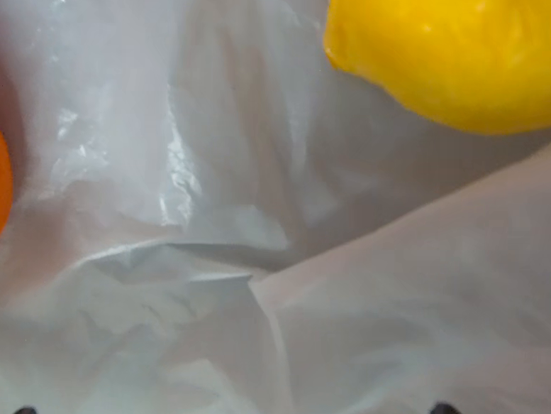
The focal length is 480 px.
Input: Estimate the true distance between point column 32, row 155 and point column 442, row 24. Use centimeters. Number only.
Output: 11.0
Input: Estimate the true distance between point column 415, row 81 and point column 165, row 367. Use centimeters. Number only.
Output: 11.0
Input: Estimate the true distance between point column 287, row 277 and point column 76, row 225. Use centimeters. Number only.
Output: 6.3
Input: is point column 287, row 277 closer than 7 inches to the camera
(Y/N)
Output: Y
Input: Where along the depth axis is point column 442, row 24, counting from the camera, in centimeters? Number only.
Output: 7.8
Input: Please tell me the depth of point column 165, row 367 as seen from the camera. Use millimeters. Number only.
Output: 151
